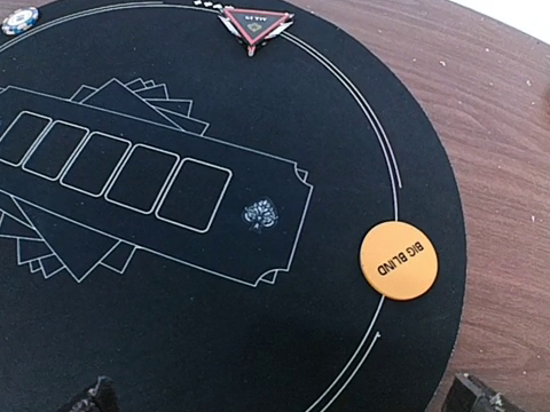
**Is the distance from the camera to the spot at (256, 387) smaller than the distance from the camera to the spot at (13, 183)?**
Yes.

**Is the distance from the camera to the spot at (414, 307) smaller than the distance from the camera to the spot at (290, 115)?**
Yes.

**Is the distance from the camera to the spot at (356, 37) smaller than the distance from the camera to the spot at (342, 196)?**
No.

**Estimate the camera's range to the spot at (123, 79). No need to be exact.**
27 cm.

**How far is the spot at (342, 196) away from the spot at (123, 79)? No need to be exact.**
19 cm.

